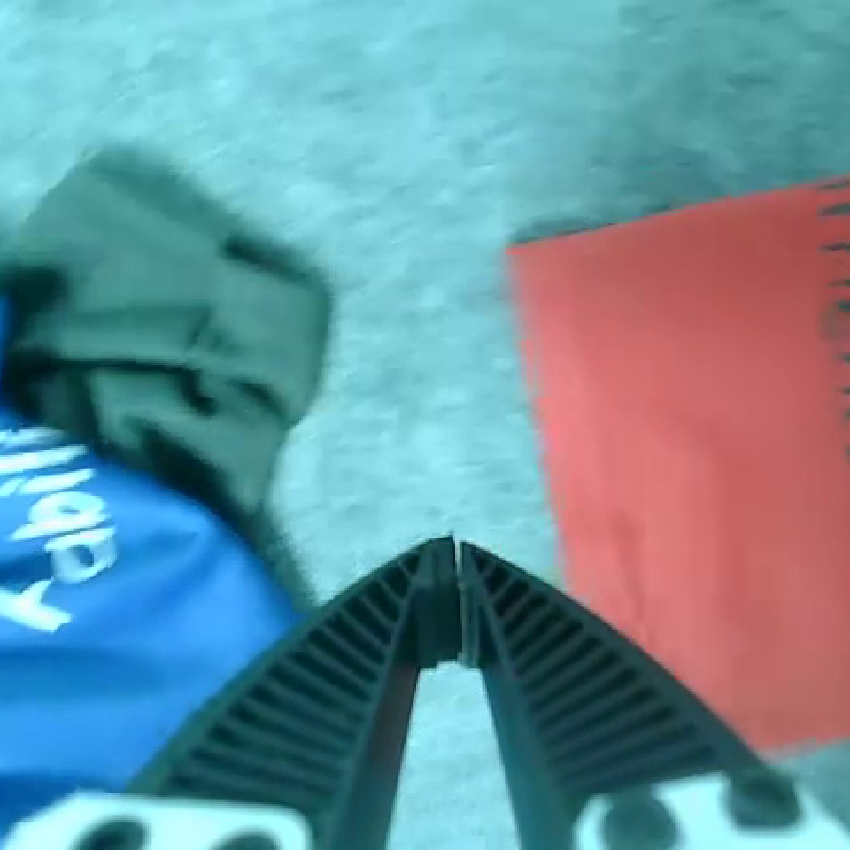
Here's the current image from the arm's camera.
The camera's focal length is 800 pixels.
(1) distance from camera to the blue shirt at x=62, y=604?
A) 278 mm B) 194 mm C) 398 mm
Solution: B)
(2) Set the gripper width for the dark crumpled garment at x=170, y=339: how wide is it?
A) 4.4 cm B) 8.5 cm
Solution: B)
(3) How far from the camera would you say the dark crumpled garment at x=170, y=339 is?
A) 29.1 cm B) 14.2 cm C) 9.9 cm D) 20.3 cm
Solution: D)
